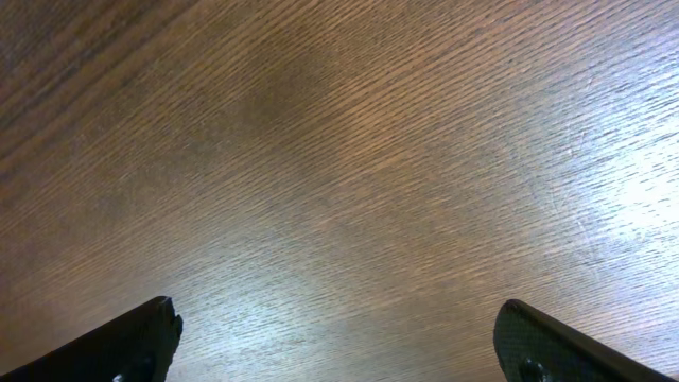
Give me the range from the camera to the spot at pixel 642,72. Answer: Roughly 13.4cm from the viewpoint.
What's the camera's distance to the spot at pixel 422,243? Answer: 18.2cm or so.
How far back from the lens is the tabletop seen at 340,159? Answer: I'd estimate 17.3cm.
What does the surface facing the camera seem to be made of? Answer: It seems to be made of wood.
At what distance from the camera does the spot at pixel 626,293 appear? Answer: That's 17.0cm.
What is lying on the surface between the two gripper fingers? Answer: Nothing is lying on the surface between the gripper fingers.
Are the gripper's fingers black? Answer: Yes, both of the gripper's fingers are black.
